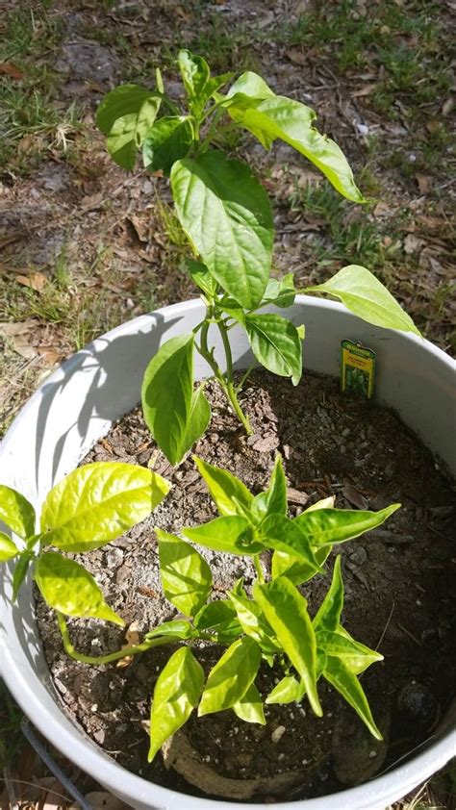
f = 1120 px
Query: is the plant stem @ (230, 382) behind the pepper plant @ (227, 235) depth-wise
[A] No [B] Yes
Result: B
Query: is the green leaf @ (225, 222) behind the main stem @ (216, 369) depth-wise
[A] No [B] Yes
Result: A
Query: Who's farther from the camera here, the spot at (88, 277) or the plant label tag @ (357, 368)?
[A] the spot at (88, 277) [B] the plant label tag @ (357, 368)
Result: A
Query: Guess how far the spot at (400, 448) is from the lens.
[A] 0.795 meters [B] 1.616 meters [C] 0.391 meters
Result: A
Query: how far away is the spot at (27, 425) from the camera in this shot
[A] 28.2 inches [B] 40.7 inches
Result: A
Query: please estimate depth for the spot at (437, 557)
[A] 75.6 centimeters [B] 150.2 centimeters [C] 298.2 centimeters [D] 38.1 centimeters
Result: A
